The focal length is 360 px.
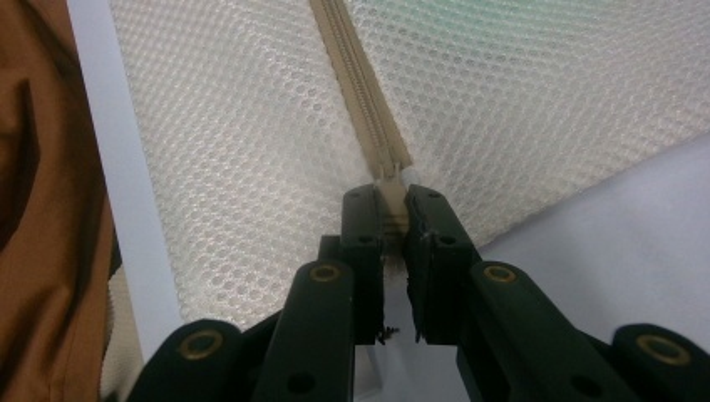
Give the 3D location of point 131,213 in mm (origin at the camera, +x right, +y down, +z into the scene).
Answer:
(-72, 4, 117)

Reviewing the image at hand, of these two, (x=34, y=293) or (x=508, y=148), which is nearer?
(x=508, y=148)

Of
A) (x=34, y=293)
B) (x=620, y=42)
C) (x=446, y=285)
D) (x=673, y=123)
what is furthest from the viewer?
(x=34, y=293)

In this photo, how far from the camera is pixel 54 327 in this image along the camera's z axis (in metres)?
0.188

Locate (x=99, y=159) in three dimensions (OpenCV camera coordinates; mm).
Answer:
(-150, -25, 214)

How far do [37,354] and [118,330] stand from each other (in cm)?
3.8

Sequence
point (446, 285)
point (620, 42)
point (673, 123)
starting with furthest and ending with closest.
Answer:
point (620, 42) > point (673, 123) > point (446, 285)

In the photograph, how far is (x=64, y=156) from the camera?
0.650ft

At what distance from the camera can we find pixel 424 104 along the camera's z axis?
0.366 ft

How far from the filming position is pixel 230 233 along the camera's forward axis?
0.109 m

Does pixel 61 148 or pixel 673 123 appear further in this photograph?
pixel 61 148

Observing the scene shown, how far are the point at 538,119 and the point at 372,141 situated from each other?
0.052m

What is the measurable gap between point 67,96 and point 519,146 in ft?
0.798

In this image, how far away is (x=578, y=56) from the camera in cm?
12.0

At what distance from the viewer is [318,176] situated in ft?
0.362

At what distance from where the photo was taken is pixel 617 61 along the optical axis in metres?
0.130

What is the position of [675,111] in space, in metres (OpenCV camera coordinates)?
(0.099, -0.028, 0.110)

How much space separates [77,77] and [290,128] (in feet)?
0.658

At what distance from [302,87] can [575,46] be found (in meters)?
0.092

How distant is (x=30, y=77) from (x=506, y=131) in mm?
260

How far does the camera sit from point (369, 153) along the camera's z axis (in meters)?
0.109

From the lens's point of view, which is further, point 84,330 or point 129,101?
point 84,330

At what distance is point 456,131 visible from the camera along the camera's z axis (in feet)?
0.359
